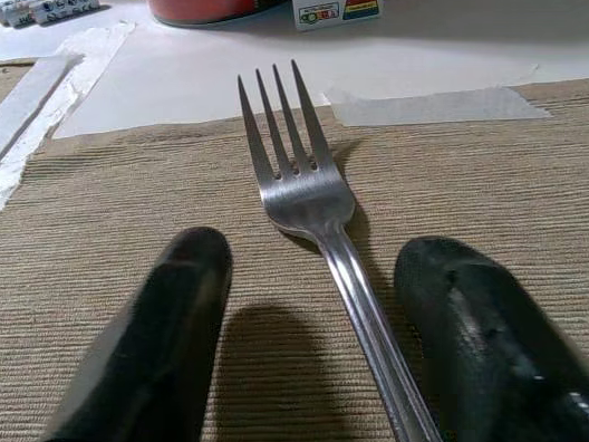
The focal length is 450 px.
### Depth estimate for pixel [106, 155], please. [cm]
approx. 17.0 centimetres

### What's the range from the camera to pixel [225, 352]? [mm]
approx. 102 millimetres

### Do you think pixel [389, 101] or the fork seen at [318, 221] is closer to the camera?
the fork seen at [318, 221]

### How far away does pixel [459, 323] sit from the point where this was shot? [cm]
approx. 7.9 centimetres

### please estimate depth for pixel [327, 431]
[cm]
approx. 8.6 centimetres

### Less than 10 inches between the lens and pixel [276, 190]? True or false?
true

